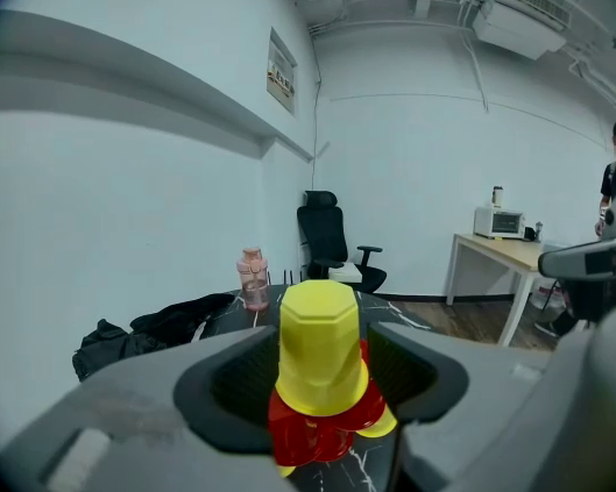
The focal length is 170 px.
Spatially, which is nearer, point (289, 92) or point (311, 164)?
point (289, 92)

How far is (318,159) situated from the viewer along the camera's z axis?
162.8 cm

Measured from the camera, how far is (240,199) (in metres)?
0.94

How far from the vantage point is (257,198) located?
3.559 feet

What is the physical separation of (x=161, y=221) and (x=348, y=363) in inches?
28.22

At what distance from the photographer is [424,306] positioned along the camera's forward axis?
60.93 inches

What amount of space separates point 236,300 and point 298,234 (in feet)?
3.20

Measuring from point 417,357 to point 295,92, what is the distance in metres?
1.69

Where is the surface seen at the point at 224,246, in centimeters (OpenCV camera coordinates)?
(-42.5, 0.3, 84.8)

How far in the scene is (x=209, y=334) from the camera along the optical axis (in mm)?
382

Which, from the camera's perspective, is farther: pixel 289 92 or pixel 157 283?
pixel 289 92

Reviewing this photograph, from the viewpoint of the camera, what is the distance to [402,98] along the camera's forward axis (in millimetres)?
1222

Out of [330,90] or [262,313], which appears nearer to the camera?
[262,313]

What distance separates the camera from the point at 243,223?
981mm

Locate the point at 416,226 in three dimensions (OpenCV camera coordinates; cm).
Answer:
(102.8, -18.1, 148.5)

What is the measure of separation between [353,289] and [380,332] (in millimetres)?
1150

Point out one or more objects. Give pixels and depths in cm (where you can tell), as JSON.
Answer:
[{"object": "top yellow cup", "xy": [317, 347], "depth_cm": 10.2}, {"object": "red cup", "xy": [311, 432]}]

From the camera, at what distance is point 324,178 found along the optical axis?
65.35 inches
